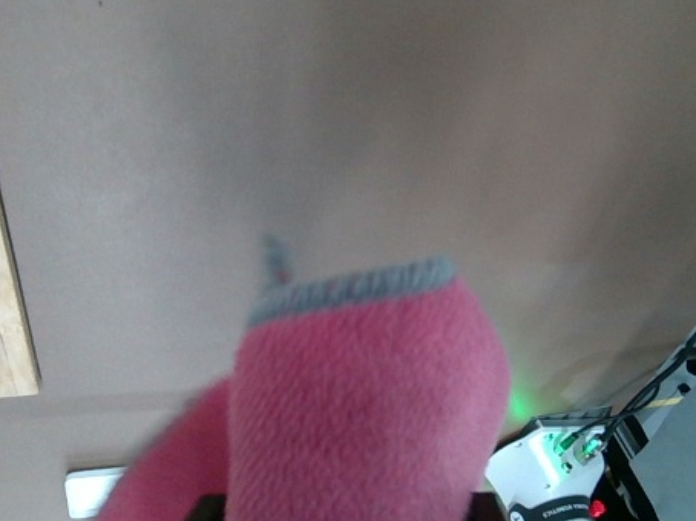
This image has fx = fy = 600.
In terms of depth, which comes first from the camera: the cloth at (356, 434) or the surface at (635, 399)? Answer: cloth at (356, 434)
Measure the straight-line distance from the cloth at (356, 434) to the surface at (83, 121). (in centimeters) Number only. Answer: 38
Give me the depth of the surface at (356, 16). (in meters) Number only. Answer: 0.42
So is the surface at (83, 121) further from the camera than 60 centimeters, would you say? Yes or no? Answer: no
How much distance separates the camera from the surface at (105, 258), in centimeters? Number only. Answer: 51
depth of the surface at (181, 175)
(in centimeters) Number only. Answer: 47
